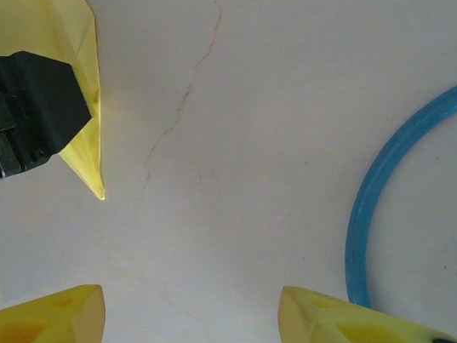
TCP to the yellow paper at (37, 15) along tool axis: 24 centimetres
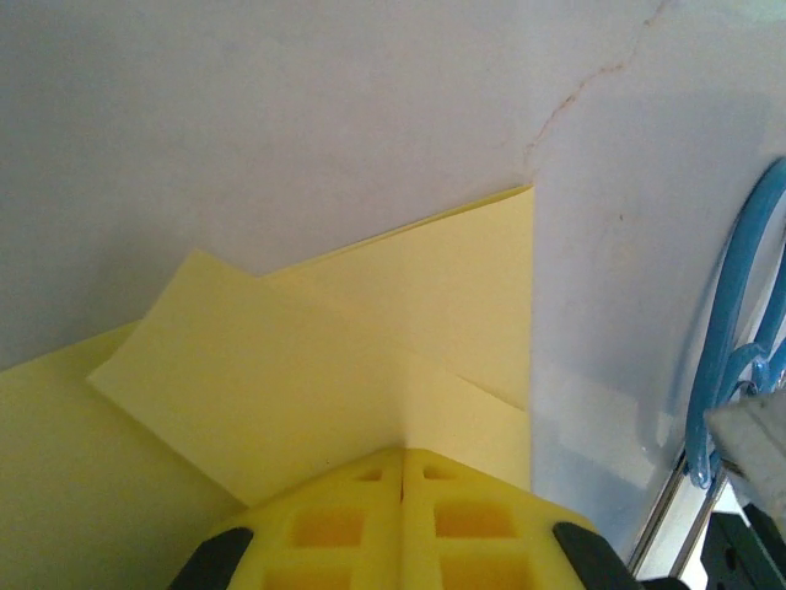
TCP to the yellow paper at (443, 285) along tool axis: 1 centimetre
